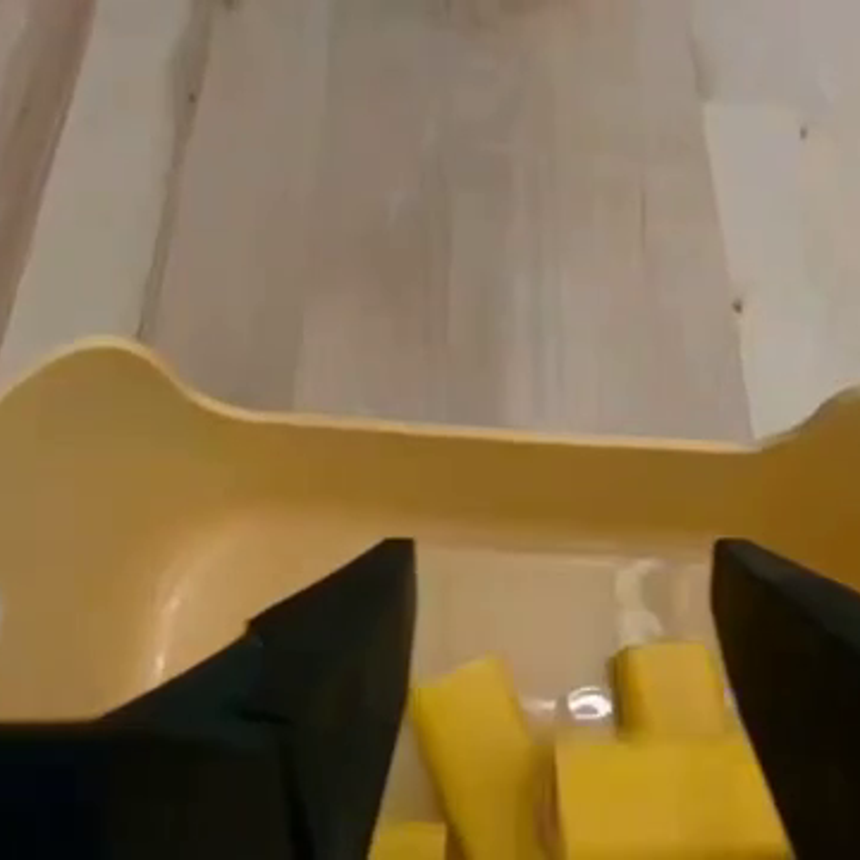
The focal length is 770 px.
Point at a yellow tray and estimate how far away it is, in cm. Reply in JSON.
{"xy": [137, 510], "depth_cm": 18.4}
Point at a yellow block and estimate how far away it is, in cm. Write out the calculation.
Position in the image: (481, 751)
Edges: (437, 786), (537, 746)
Size in the image = sqrt((537 - 437)**2 + (786 - 746)**2) = 108 px
True size ~ 2.4 cm
Distance = focal length * true size / size in the image = 770 * 2.4 / 108 = 17.1 cm
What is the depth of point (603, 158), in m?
0.273
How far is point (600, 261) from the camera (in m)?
0.255
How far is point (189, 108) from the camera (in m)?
0.278
